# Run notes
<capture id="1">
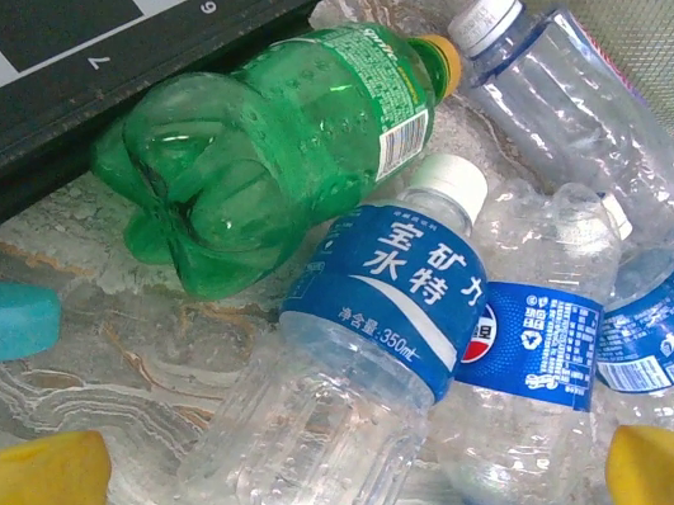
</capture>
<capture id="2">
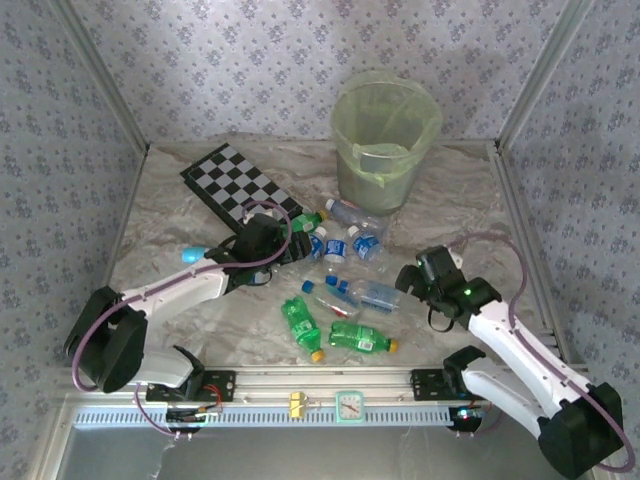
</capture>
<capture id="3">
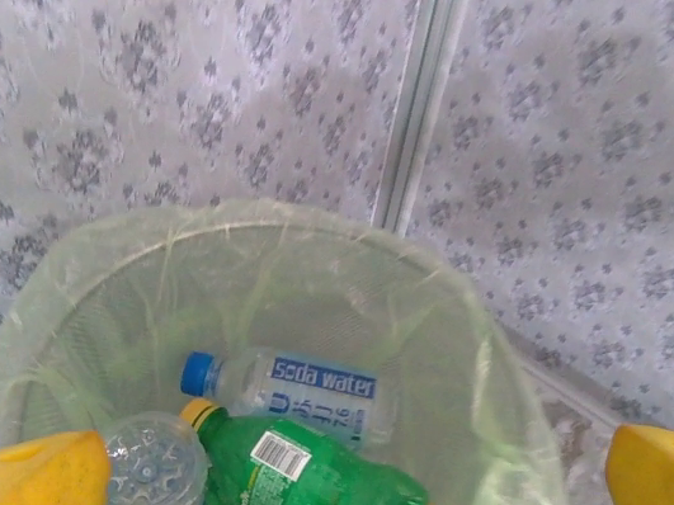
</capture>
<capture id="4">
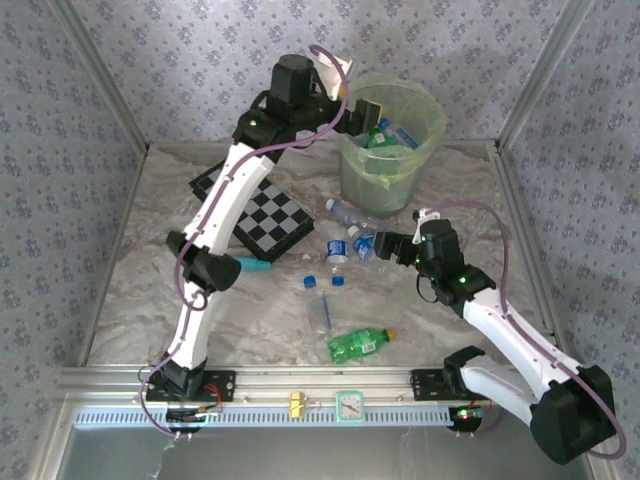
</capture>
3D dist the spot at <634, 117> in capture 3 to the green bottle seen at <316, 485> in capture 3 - 19.1 in
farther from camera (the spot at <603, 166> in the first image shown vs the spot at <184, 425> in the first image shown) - The spot at <603, 166> in the first image shown
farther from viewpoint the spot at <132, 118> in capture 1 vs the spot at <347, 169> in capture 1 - The spot at <347, 169> in capture 1
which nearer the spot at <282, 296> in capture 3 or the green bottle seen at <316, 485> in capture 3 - The green bottle seen at <316, 485> in capture 3
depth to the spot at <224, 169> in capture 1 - 4.9 in
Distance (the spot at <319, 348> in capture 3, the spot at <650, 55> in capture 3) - 16.8 in
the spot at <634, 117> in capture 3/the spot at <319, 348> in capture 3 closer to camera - The spot at <319, 348> in capture 3
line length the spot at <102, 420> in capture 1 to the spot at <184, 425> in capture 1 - 1.0 in
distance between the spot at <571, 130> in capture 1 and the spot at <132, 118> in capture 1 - 7.9 in
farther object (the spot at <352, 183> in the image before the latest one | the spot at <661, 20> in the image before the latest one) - The spot at <352, 183> in the image before the latest one
